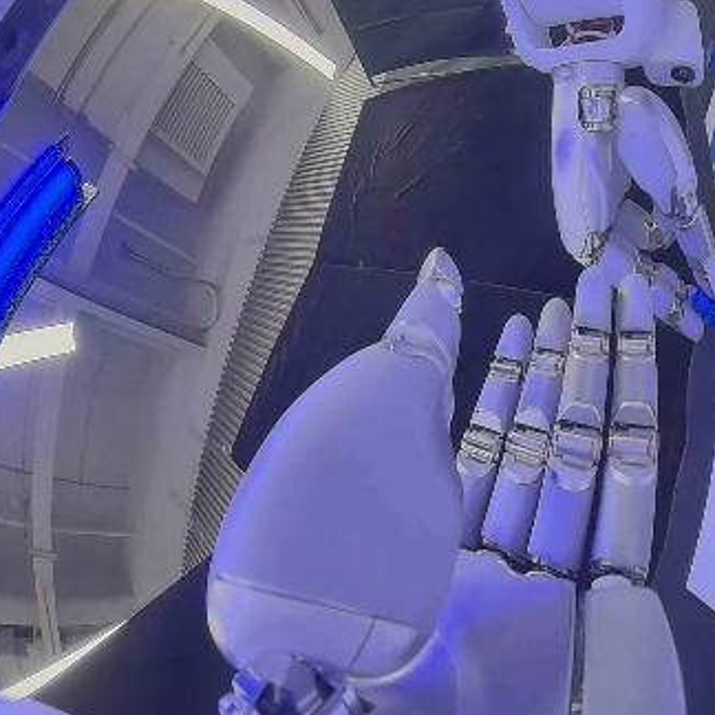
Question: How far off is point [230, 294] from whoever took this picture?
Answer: 160.1 centimeters from the camera.

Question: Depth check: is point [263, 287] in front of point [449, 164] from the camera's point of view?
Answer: no

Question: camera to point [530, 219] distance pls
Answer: The depth is 70.5 centimeters.

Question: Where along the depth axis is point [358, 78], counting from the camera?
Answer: Estimated at 147.1 centimeters.

